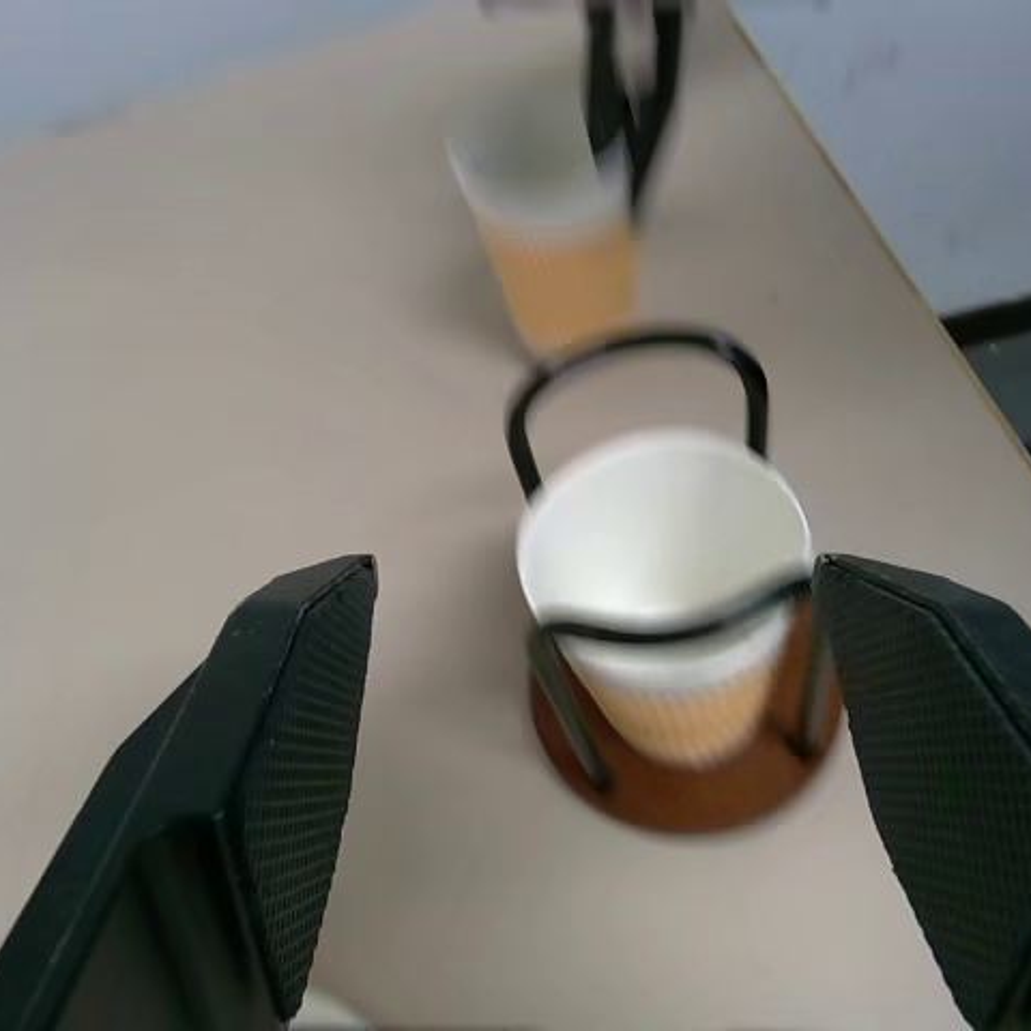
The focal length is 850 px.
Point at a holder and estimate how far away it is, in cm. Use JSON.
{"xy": [800, 735], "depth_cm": 27.0}
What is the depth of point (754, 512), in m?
0.23
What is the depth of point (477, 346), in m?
0.40
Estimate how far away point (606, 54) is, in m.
0.31
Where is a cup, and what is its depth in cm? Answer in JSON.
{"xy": [576, 280], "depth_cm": 33.9}
